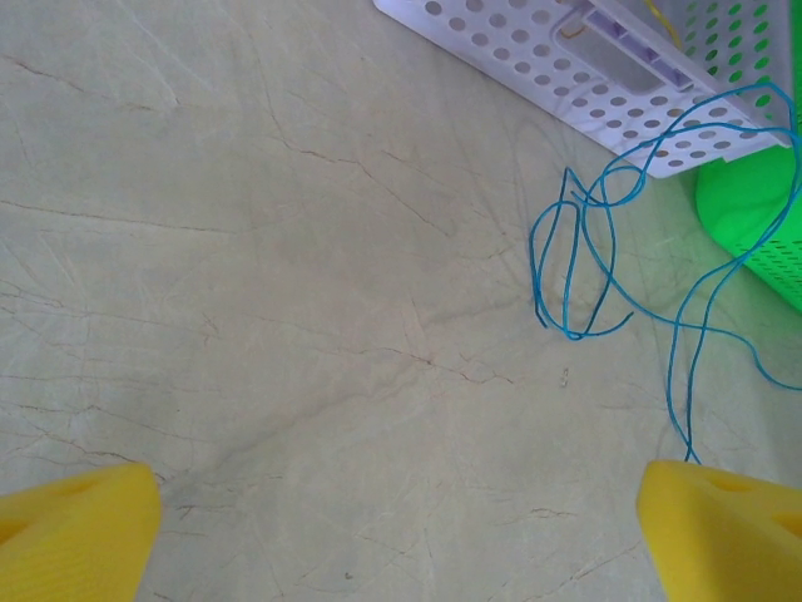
To keep a napkin apart from the green basket seen at x=742, y=195, which side of the photo, right or left, should it be placed on?
left
Is the strip of image to the left of the green basket seen at x=742, y=195 wider than the strip to its right?
yes
